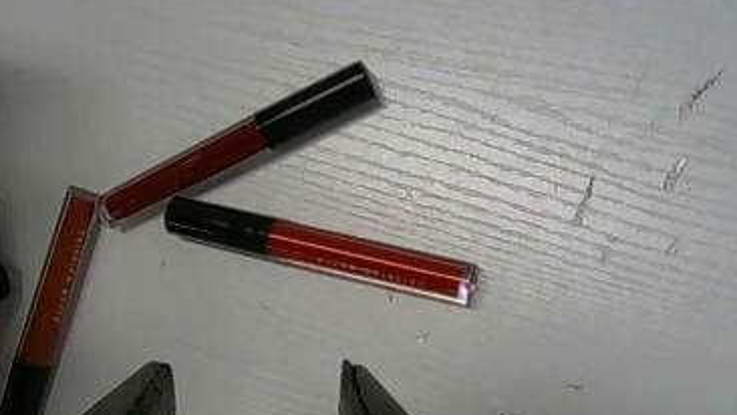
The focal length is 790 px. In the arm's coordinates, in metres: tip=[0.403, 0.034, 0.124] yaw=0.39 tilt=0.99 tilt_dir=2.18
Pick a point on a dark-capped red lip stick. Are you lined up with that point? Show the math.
Dark-capped red lip stick: pixel (343, 95)
Going straight down, the gripper lands at: (378, 368)
Offset right in the picture ≈ -0.008 m
Offset up in the picture ≈ 0.086 m
Picture right, in the arm's axes = (cos(yaw), sin(yaw)) = (cos(0.39), sin(0.39)) = (0.925, 0.380)
Picture up, in the arm's axes = (-sin(yaw), cos(yaw)) = (-0.380, 0.925)
Move = offset right * picture right + offset up * picture up = -0.008 * (0.925, 0.380) + 0.086 * (-0.380, 0.925) = (-0.040, 0.077) m
New position = tip + move = (0.403, 0.034) + (-0.040, 0.077) = (0.363, 0.111) m
Length of the move = sqrt((-0.040)^2 + 0.077^2) = 0.087 m
Lined up (within 0.02 m)? 0.087 >= 0.02, so no
